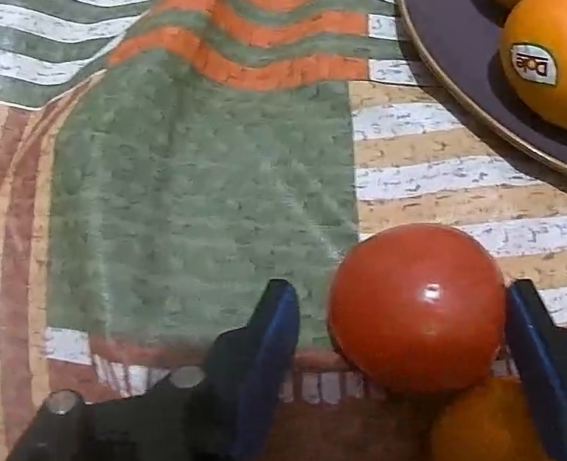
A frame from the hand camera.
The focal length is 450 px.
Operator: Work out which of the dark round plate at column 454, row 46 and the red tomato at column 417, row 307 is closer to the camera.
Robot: red tomato
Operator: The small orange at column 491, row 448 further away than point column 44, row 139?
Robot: No.
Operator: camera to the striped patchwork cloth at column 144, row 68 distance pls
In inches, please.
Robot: 6.0
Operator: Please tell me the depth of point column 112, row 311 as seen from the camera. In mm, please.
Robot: 123
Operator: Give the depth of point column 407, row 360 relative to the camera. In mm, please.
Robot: 96
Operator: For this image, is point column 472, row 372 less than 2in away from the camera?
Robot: No.
